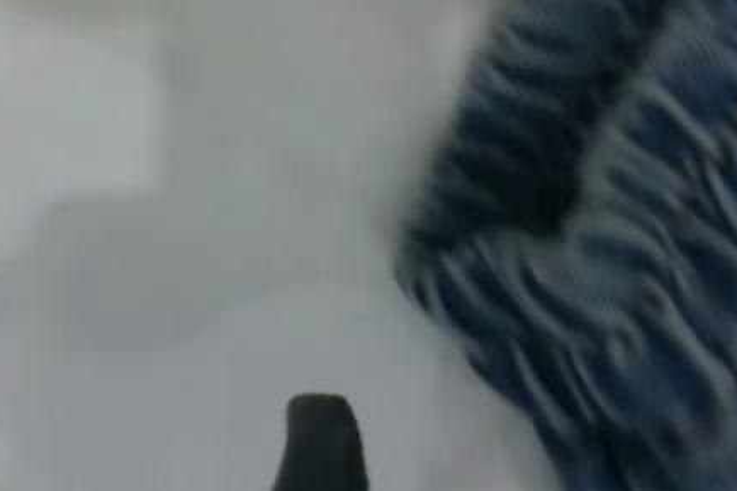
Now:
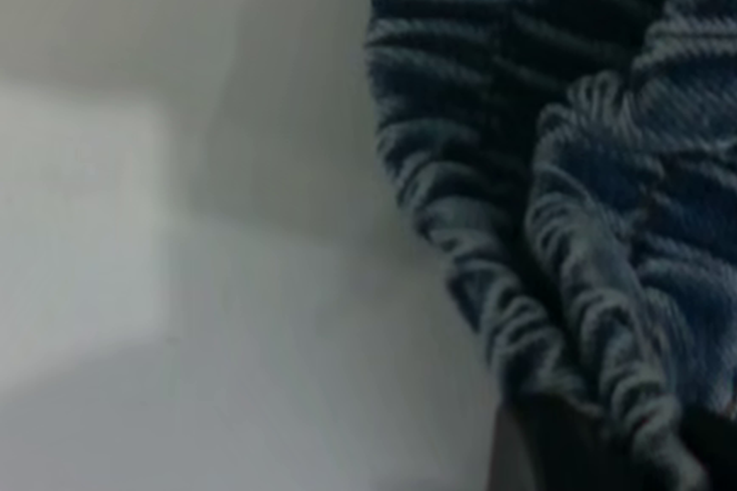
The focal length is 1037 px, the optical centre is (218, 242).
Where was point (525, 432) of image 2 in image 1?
on the gripper
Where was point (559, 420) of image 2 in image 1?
on the gripper
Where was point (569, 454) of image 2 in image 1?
on the gripper
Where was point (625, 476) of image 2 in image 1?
on the gripper
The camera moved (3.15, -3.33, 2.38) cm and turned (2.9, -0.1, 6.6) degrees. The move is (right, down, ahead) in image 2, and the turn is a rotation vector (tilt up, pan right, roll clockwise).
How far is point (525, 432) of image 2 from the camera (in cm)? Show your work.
Same point in image 1: it moves with the camera, so can't triangulate
Estimated depth: about 11.8 cm
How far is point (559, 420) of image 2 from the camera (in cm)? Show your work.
Same point in image 1: it moves with the camera, so can't triangulate
Estimated depth: about 12.0 cm
